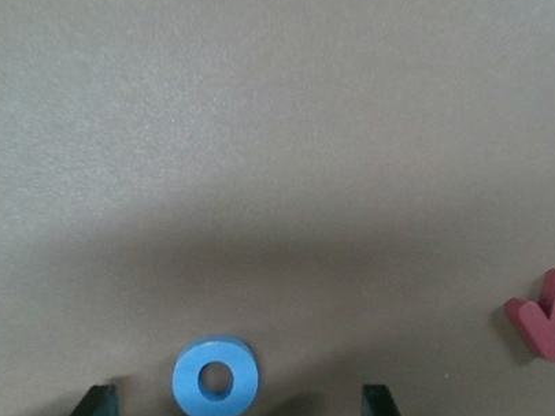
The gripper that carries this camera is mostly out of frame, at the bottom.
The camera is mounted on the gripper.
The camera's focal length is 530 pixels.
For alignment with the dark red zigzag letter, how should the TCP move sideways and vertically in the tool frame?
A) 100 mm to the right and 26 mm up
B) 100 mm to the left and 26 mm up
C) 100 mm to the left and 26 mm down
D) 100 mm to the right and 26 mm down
A
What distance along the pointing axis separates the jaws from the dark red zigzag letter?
8 mm.
